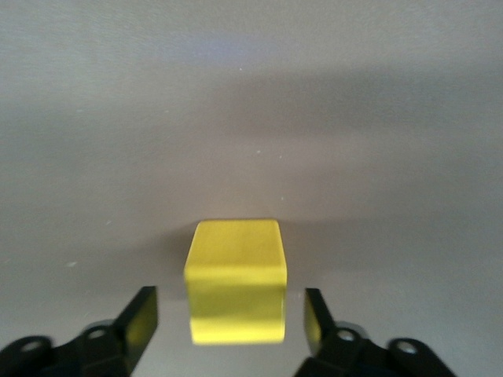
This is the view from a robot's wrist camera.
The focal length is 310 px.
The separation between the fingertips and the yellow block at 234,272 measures 0.025 metres.
